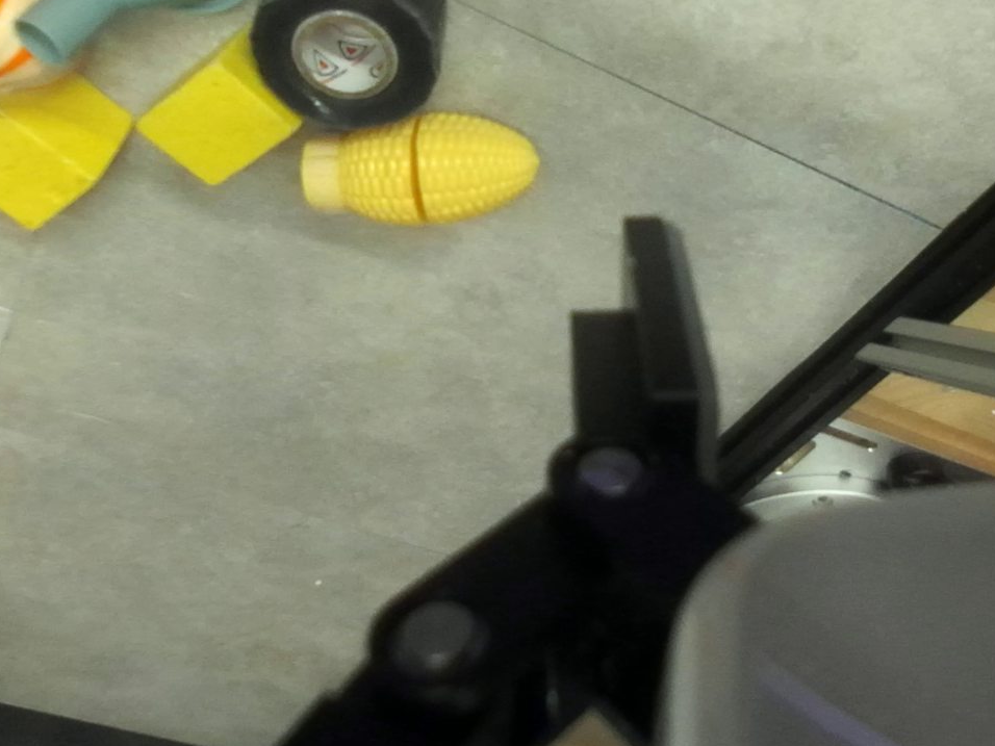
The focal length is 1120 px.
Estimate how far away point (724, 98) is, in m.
0.383
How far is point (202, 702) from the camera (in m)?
0.742
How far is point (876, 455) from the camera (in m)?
0.509
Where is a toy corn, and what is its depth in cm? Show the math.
Position in the image: (422, 171)
Opposite edges: (299, 172), (539, 164)
Size in the image = √((539 - 299)² + (172 - 164)²) = 240 px
Actual size ≈ 8.1 cm
Depth = focal length × actual size / size in the image = 1120 × 8.1 / 240 = 37.8 cm
